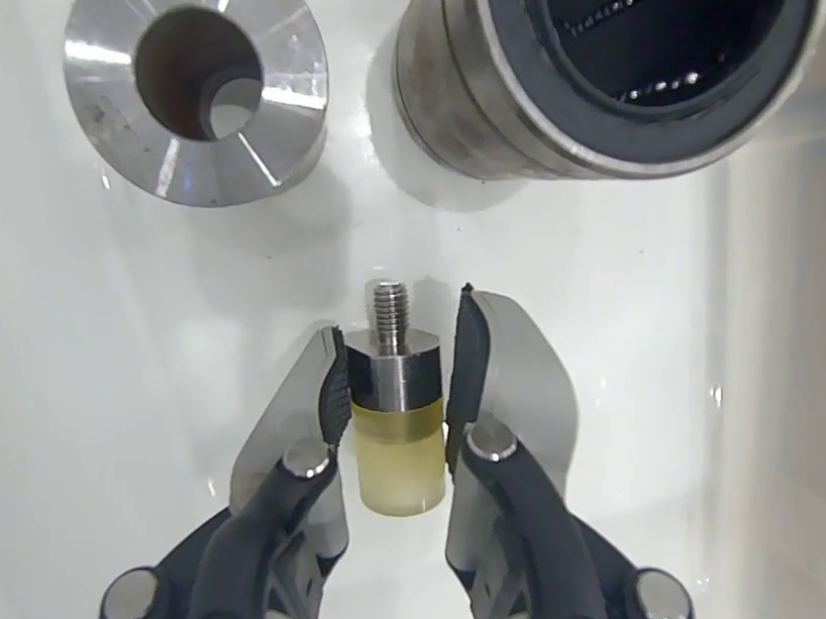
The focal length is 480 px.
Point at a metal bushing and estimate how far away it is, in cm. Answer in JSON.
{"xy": [197, 72], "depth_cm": 8.8}
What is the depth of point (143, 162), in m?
0.071
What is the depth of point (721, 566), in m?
0.184
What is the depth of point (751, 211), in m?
0.136
